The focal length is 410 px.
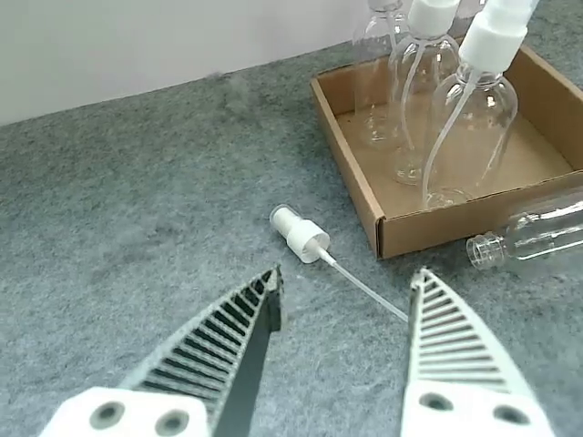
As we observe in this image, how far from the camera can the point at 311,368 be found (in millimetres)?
220

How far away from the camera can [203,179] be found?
12.90 inches

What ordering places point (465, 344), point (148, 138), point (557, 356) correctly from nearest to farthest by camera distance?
point (465, 344) < point (557, 356) < point (148, 138)

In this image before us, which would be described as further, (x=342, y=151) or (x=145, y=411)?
(x=342, y=151)

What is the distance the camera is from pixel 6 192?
14.22 inches

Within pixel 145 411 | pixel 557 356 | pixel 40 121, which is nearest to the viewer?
pixel 145 411

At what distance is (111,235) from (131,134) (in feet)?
0.396

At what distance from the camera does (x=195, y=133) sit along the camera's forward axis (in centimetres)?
36.9

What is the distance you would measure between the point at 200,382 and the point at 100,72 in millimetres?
411

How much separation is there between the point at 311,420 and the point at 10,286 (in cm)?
23.3

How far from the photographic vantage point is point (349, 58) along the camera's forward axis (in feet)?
1.321

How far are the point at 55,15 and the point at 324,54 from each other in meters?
0.250

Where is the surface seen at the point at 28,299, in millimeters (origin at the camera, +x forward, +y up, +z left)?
(282, -55, 179)

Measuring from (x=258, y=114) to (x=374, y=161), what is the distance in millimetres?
123

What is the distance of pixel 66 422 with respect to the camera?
6.8 cm

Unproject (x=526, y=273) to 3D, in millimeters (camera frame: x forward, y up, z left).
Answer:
(232, -31, -132)

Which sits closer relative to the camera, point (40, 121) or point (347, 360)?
point (347, 360)

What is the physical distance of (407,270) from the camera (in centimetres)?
24.6

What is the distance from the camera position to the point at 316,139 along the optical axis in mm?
335

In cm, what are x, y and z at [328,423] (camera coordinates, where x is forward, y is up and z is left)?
(20.1, -10.0, -1.8)

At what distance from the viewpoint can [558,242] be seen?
0.787ft

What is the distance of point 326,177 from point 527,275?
14.5cm

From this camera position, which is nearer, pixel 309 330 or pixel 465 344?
pixel 465 344
